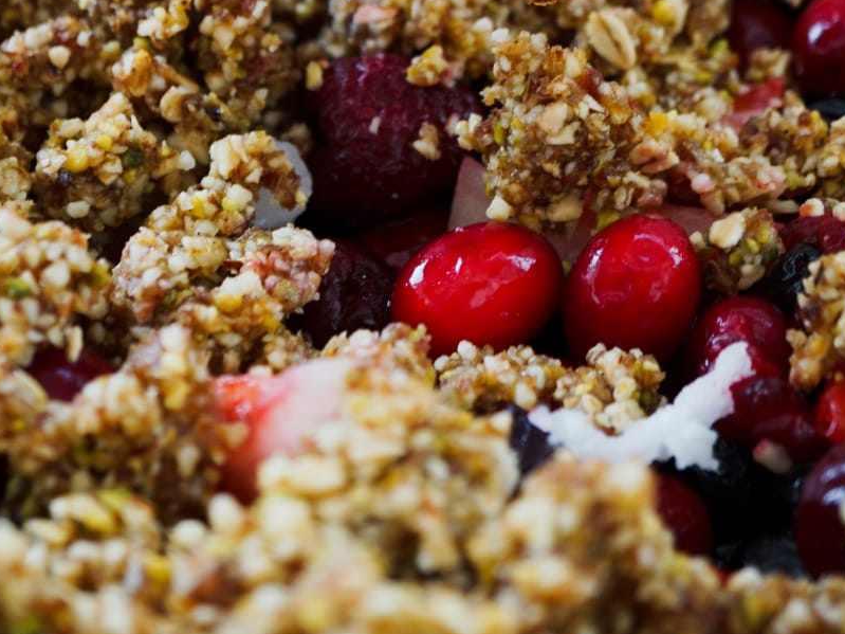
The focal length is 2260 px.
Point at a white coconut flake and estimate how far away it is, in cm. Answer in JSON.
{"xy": [661, 427], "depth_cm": 22.8}
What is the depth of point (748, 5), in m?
0.29
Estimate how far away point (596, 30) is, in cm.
27.0
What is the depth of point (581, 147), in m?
0.25
